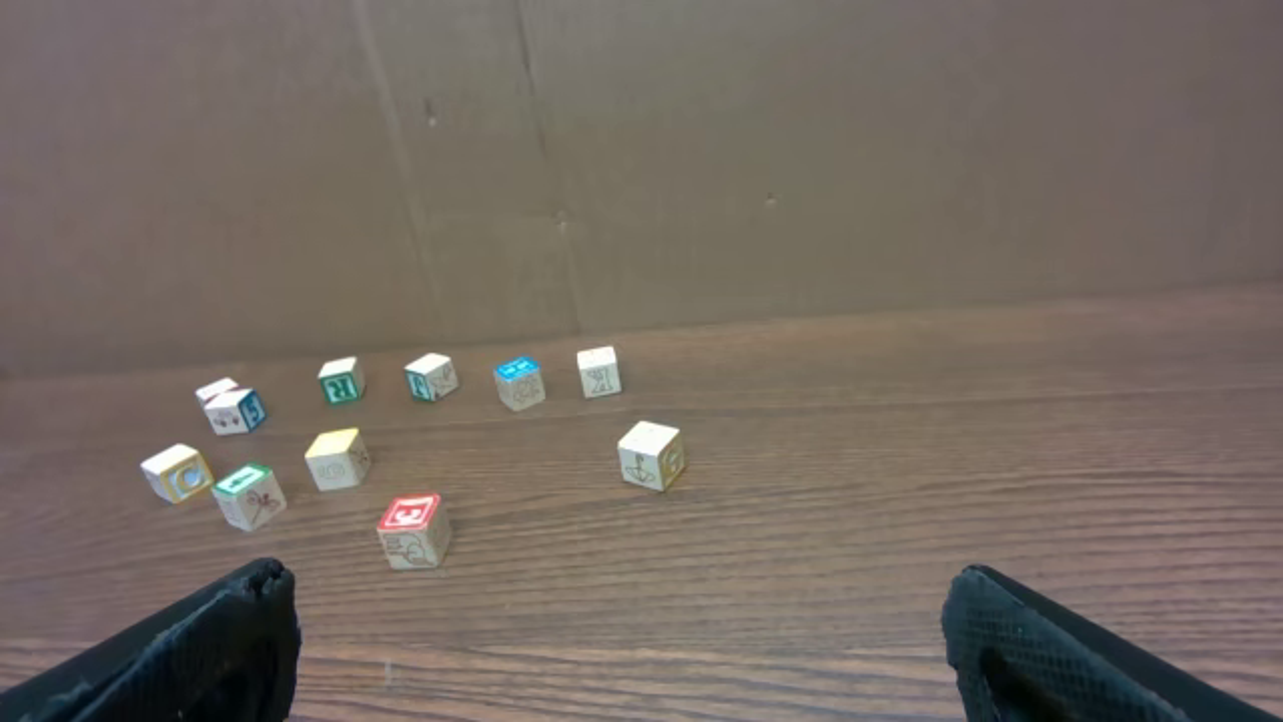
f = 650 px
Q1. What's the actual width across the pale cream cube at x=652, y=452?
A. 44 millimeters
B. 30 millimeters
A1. A

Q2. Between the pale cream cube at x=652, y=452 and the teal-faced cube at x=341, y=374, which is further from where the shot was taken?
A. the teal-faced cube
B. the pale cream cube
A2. A

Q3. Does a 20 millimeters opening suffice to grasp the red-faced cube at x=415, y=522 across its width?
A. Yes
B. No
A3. B

